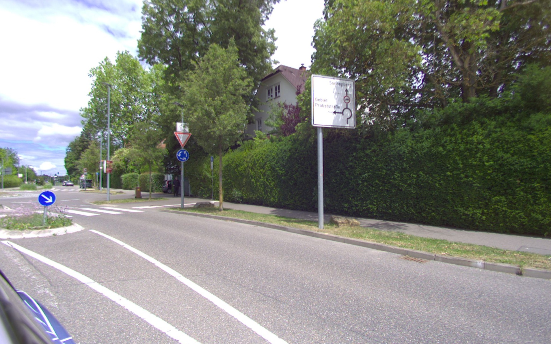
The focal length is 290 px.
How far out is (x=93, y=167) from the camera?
40.5 m

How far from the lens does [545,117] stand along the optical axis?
7.79 m

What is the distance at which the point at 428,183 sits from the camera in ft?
31.3

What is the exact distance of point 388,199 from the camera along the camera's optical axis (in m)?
10.6

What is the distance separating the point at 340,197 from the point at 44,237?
32.6 feet

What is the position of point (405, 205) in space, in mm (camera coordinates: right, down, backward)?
(4550, 1155, -10189)

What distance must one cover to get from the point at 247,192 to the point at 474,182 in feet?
39.0

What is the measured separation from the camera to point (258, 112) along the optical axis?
2390cm

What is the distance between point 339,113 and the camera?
885 cm

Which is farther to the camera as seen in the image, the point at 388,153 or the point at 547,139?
the point at 388,153

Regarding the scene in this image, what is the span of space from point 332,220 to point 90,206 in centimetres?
1482

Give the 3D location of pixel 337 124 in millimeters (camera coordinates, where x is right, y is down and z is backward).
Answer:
(1882, -1417, -8801)

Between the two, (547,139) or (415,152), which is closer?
(547,139)

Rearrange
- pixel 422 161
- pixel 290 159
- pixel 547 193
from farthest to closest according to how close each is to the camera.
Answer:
pixel 290 159, pixel 422 161, pixel 547 193

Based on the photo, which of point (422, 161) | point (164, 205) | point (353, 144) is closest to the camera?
point (422, 161)

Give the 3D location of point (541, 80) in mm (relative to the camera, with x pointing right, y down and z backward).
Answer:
(7085, -2365, -7787)

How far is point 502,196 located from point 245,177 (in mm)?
12717

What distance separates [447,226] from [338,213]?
415 cm

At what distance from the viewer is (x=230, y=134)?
519 inches

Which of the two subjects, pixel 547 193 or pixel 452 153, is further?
pixel 452 153

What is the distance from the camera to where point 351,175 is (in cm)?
1175

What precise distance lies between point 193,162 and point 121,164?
2673 centimetres

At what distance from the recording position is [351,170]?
11.8 m
